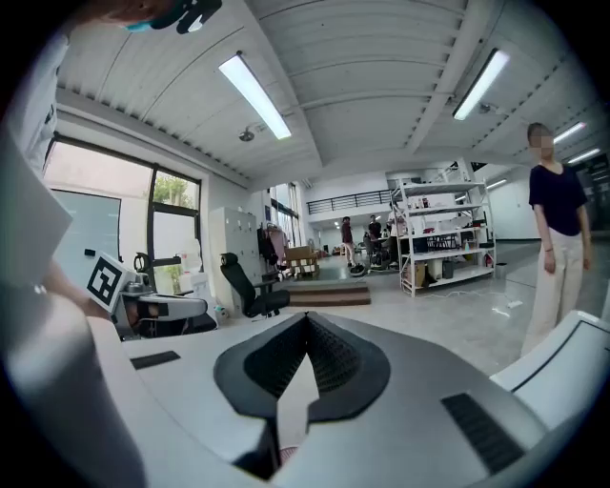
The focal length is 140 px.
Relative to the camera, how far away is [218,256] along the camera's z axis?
220.2 cm

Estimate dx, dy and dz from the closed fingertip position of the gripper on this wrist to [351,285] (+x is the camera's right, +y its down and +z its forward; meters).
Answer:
(0.852, 0.786, 2.608)

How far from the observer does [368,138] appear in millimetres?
2265

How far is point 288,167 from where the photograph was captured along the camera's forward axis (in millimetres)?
3119

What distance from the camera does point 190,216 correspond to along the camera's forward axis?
2183mm

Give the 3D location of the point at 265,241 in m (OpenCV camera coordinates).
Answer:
(-0.983, -0.029, 3.236)

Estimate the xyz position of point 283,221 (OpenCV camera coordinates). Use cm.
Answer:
(-90.4, -78.1, 520.4)

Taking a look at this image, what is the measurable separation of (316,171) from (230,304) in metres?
3.138

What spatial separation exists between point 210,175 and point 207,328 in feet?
8.628

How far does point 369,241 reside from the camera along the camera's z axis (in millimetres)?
4139

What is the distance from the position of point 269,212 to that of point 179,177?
2.777 meters

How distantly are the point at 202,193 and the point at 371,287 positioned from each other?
3854 millimetres

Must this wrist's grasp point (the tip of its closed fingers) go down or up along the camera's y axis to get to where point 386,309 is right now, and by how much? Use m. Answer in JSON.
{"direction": "down", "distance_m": 0.940}

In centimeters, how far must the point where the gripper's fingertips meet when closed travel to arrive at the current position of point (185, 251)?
217.7

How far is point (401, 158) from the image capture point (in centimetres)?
253.9

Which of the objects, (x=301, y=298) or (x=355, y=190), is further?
(x=355, y=190)

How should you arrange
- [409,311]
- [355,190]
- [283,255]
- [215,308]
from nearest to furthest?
[409,311] < [215,308] < [283,255] < [355,190]

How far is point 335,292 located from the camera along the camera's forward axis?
265.4cm

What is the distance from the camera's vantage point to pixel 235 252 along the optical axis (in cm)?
235.1

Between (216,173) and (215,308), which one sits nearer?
(215,308)

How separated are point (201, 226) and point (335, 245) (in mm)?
4359

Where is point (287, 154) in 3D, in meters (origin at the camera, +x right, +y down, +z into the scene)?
(-0.420, -1.773, 2.628)

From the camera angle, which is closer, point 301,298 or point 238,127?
point 238,127

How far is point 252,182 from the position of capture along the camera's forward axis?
11.214 feet

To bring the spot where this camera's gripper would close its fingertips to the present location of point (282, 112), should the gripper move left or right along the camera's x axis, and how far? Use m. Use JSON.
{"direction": "left", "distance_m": 0.348}

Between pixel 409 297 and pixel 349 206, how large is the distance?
3744 millimetres

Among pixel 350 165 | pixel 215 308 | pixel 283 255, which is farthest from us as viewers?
pixel 283 255
